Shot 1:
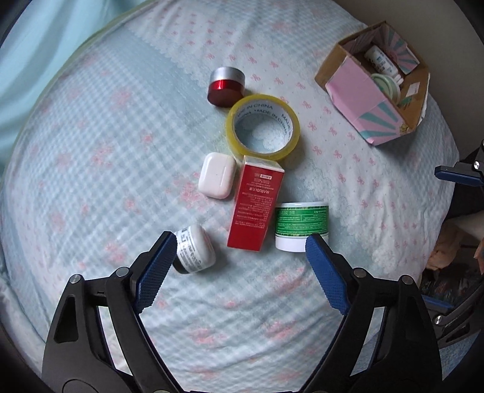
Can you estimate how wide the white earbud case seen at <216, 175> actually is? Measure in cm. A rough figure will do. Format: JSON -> {"estimate_cm": 5}
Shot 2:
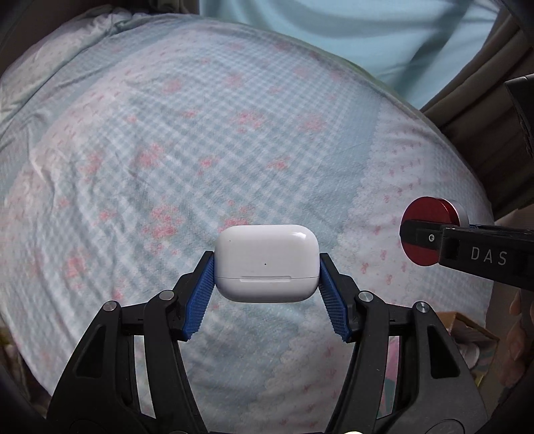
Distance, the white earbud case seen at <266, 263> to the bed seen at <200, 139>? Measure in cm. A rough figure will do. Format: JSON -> {"estimate_cm": 25}
